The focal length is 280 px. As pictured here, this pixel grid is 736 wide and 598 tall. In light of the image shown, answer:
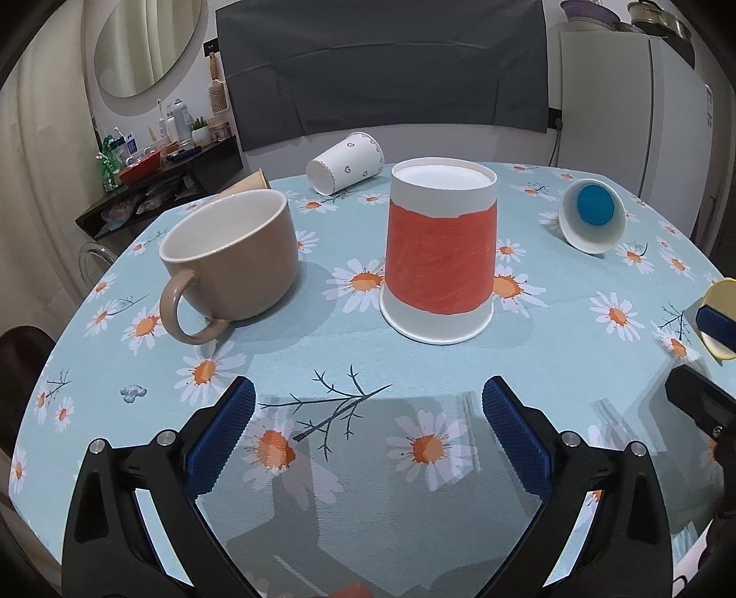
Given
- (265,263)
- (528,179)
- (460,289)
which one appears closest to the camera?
(460,289)

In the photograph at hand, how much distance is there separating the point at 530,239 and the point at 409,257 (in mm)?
176

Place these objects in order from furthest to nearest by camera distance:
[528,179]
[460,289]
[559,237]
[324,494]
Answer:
[528,179] → [559,237] → [460,289] → [324,494]

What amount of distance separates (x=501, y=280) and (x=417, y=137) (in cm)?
85.7

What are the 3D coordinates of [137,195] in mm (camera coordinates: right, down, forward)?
(-764, -347, 665)

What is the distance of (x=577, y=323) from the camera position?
0.521ft

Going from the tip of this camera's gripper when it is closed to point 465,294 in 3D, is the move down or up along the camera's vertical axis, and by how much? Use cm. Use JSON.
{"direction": "up", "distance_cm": 3.8}

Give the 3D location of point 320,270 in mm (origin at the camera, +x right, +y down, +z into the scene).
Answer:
(-38, -24, 229)

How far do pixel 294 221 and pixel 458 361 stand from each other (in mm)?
241

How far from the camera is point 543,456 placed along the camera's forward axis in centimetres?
6.0

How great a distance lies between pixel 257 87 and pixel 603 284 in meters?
1.048

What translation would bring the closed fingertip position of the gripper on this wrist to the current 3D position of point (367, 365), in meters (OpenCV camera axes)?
(0.000, 0.002, 0.026)

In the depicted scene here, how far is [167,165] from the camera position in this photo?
26.22 inches

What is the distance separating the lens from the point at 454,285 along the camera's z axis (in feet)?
0.454

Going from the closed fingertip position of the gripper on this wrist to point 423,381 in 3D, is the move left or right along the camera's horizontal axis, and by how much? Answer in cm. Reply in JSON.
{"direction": "right", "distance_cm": 3.0}

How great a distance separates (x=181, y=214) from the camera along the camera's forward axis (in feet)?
1.361

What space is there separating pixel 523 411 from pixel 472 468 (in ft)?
0.154

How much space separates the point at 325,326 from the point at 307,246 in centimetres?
10.8

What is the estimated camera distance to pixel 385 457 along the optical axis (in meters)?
0.116

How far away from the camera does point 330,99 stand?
0.758m

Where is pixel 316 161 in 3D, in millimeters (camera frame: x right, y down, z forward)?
(-63, -173, 322)

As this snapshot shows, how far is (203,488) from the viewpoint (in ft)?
0.191

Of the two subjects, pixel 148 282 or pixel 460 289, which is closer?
pixel 460 289

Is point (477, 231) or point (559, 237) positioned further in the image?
point (559, 237)

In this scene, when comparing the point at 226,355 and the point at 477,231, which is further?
the point at 226,355

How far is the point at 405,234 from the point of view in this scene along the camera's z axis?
132 millimetres

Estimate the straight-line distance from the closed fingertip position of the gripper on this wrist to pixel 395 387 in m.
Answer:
0.024
